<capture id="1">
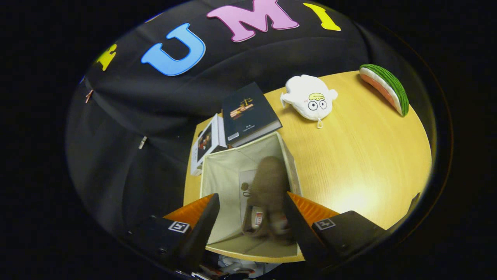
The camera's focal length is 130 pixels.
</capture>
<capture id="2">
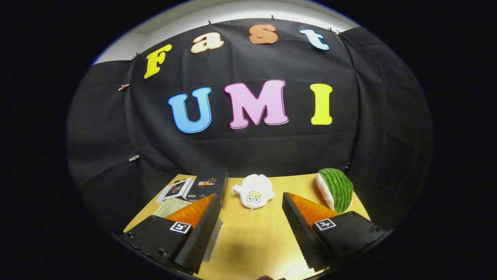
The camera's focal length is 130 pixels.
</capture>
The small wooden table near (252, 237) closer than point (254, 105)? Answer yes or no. yes
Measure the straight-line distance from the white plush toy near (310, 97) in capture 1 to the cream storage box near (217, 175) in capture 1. 377 mm
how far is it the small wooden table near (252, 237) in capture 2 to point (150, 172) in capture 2 1050 mm
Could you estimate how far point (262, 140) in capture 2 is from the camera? 804 mm
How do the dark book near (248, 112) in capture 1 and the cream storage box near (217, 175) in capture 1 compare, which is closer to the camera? the cream storage box
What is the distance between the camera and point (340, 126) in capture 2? 750 mm
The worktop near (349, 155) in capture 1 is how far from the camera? 288 mm
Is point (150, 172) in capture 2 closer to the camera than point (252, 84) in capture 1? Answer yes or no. no
